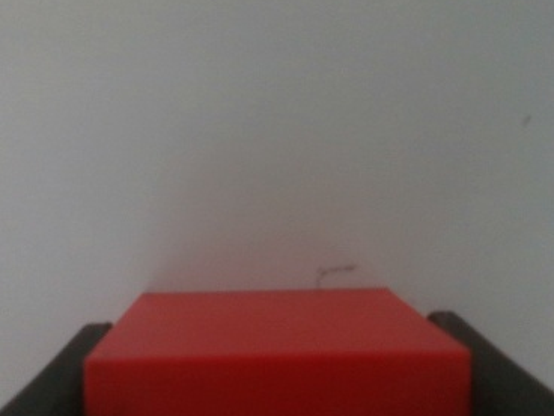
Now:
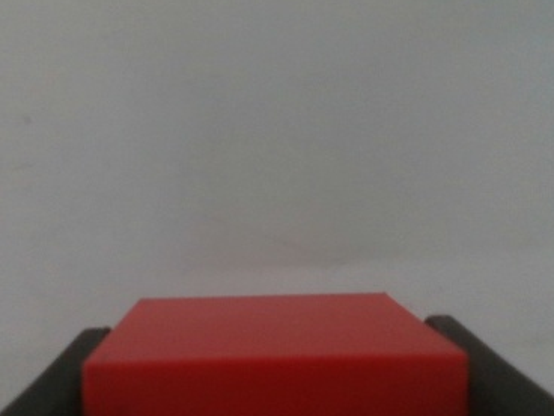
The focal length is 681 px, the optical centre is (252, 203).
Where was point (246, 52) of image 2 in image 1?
out of view
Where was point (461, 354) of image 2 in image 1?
on the gripper
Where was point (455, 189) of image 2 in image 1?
out of view
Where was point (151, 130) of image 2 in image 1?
out of view
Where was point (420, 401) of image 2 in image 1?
on the gripper
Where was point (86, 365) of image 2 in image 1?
on the gripper
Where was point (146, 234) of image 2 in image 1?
out of view
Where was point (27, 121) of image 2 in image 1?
out of view
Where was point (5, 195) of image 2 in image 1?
out of view
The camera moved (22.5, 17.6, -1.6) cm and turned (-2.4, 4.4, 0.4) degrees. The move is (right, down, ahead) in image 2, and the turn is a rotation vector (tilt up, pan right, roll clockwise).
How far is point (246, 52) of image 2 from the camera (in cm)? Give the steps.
Match in image 1: out of view, so can't triangulate
Estimated depth ≈ 18.9 cm
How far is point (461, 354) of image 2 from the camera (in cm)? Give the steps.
Match in image 1: it moves with the camera, so can't triangulate
Estimated depth ≈ 10.0 cm
